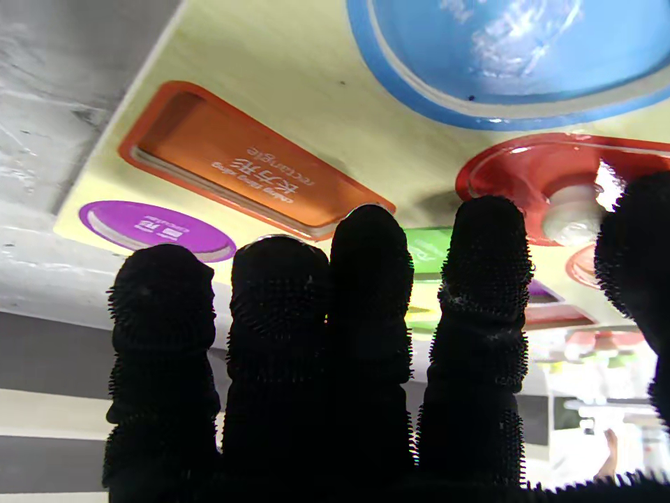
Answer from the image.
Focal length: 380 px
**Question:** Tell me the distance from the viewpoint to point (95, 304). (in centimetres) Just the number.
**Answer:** 29.0

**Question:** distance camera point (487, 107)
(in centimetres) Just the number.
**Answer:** 6.6

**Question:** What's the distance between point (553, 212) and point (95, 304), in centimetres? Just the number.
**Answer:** 31.0

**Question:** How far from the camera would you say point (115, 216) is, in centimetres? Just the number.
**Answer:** 12.6

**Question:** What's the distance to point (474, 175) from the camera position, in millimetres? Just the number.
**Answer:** 84

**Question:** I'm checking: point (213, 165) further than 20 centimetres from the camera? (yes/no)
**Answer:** no

